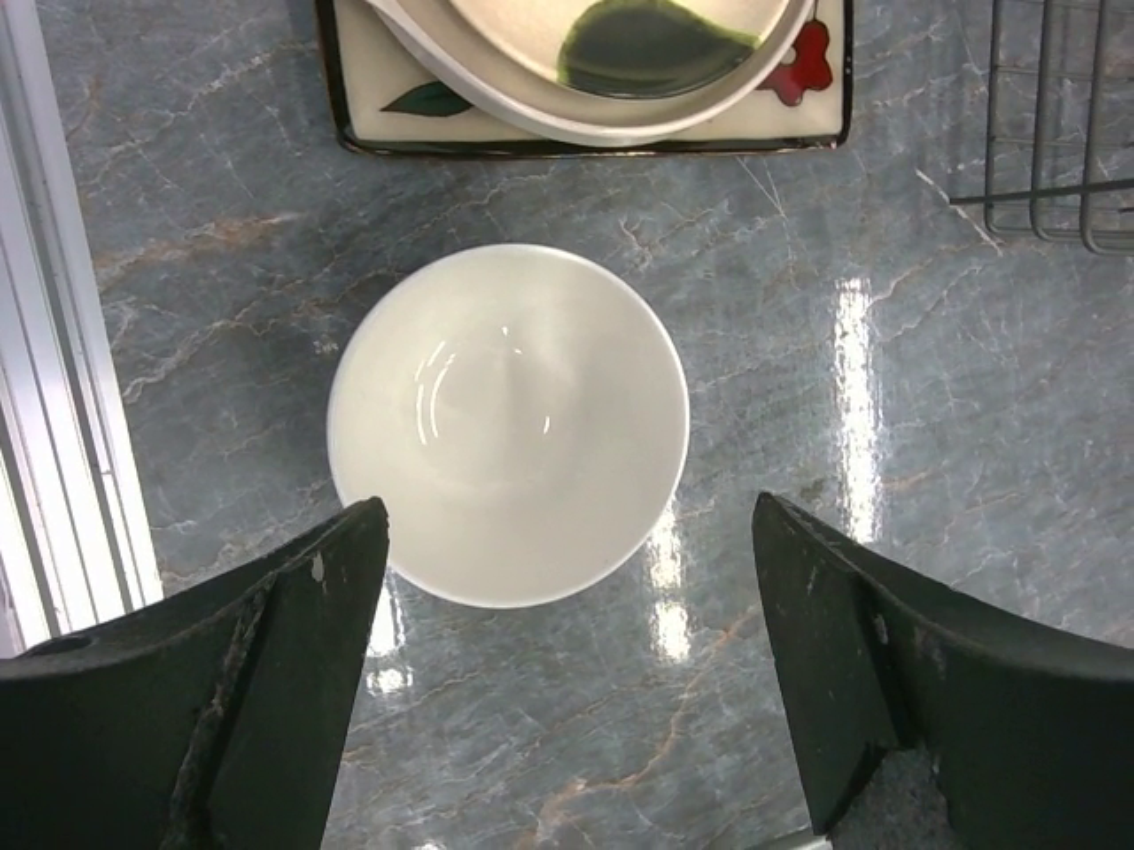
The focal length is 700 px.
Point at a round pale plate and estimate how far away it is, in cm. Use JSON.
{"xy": [612, 48], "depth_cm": 24.3}
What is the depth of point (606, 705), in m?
0.321
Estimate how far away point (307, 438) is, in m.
0.267
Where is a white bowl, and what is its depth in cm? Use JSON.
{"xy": [509, 397], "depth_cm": 27.3}
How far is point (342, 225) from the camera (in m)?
0.259
